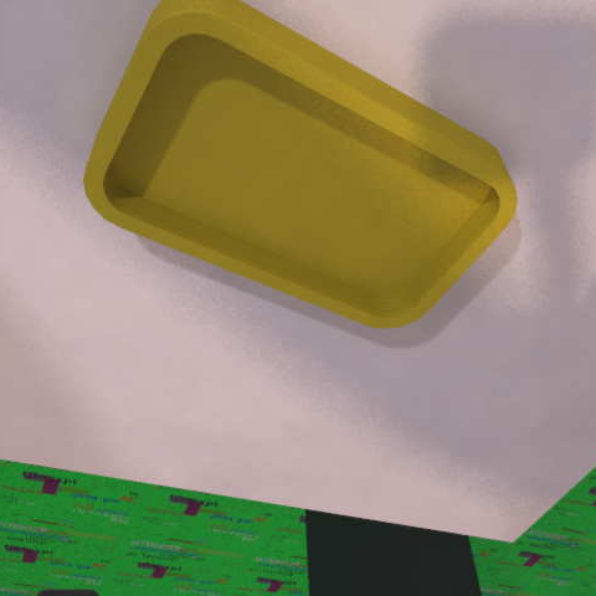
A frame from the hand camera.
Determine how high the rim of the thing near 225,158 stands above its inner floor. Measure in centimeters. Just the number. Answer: 1.2
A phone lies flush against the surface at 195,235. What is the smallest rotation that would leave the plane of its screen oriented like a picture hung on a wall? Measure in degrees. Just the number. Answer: 1
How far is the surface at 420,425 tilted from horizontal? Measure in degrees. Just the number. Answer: 0
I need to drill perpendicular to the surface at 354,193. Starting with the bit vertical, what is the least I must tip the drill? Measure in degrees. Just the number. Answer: 0
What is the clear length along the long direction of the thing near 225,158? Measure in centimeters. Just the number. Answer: 10.8
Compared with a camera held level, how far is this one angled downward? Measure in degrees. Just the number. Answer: 47
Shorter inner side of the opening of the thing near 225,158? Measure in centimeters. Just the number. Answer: 6.1
